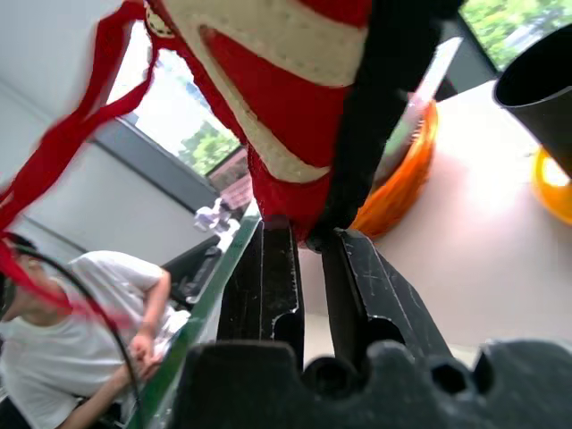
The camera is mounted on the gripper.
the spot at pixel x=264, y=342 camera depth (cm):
6.1
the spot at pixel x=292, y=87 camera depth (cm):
7.5
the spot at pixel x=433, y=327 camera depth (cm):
6.8
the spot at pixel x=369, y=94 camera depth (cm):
7.2
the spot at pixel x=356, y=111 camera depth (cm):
7.6
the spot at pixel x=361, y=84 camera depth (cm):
7.1
